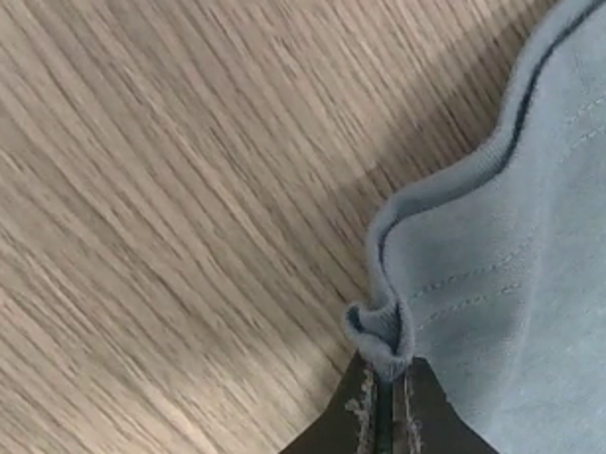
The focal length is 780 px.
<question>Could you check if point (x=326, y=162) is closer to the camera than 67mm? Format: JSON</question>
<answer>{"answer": false}</answer>
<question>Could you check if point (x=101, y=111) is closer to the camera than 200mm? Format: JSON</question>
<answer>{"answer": true}</answer>
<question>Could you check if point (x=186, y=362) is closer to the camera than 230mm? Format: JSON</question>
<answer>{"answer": true}</answer>
